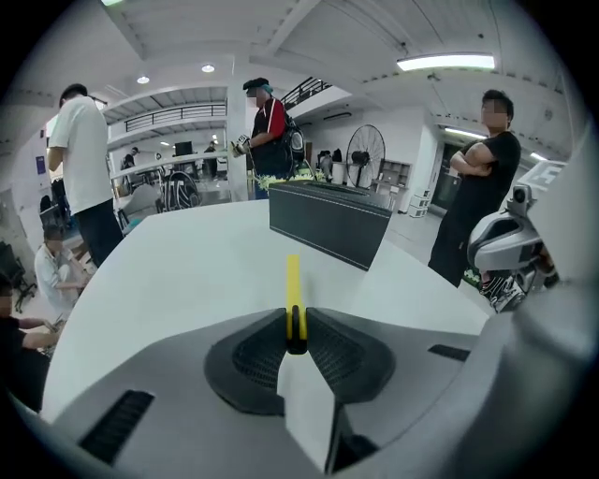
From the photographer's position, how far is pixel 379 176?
3.365 meters

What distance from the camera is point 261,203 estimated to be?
465 mm

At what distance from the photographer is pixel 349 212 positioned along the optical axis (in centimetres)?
17.4

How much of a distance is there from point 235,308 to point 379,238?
0.186 meters

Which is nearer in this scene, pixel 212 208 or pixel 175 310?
pixel 175 310

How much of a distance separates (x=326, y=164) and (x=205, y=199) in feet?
13.831

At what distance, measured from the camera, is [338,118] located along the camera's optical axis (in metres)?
3.708

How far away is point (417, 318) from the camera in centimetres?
12.1

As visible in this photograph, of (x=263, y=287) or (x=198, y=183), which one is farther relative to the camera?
(x=198, y=183)

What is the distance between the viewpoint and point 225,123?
1.369 m

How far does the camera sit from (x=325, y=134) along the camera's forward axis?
4.428 meters

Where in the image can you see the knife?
[295,293]

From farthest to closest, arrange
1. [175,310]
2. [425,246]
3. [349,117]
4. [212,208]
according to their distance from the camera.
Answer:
[349,117] → [425,246] → [212,208] → [175,310]

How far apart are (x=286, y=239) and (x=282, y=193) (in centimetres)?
8.4

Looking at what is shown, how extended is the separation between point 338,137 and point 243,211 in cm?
529.1

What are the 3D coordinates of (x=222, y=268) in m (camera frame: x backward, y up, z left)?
(-0.184, -0.039, 0.103)

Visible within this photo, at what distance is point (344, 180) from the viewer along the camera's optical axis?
4294 millimetres

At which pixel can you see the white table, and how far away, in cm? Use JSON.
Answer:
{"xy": [188, 254], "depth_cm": 20.5}

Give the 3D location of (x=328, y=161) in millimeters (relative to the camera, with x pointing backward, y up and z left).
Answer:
(-4337, 2707, -1134)
